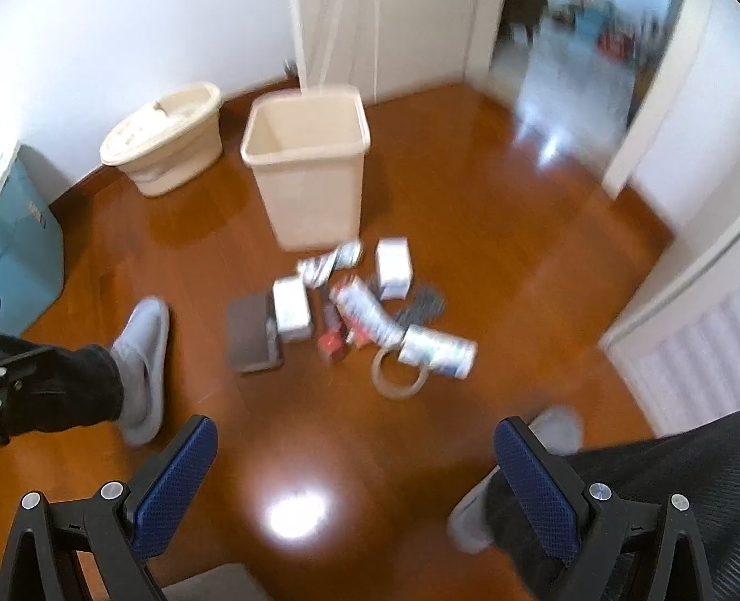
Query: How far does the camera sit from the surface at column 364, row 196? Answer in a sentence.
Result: It's roughly 75.7 centimeters from the lens.
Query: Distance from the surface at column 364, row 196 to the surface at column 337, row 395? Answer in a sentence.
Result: It's about 46.0 centimeters.
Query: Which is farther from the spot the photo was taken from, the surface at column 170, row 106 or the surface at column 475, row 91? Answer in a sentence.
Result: The surface at column 475, row 91 is more distant.
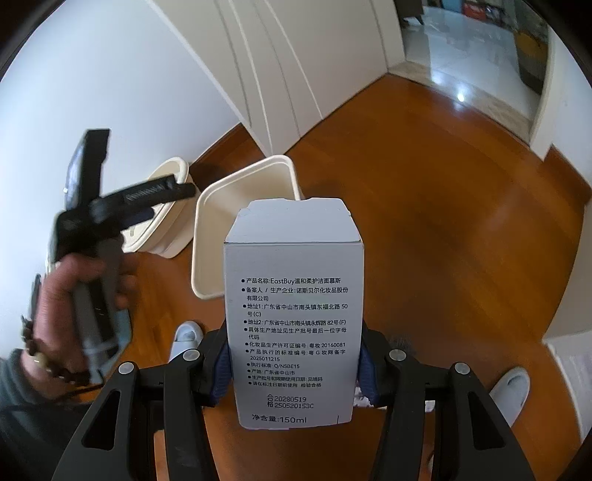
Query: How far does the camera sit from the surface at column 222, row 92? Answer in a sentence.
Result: It's roughly 48.7 centimeters from the lens.
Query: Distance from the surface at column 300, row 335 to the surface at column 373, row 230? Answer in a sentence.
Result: It's about 49.9 centimeters.
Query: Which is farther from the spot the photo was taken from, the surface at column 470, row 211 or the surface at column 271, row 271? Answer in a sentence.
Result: The surface at column 470, row 211 is more distant.
